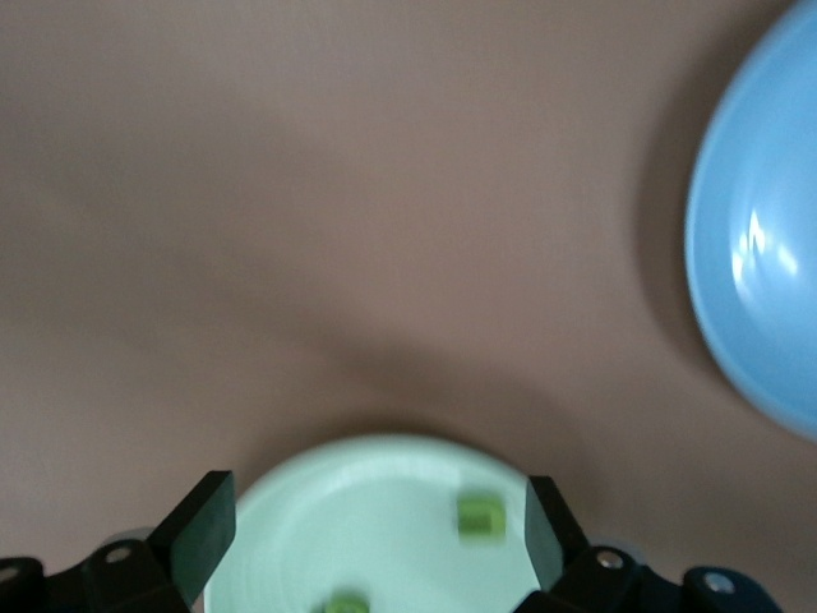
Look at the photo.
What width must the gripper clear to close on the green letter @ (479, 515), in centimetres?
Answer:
2.4 centimetres
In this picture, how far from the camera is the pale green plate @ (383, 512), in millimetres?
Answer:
247 millimetres
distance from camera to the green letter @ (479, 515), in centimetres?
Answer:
24.4 centimetres
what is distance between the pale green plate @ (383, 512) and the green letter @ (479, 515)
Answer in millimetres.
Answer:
48 millimetres
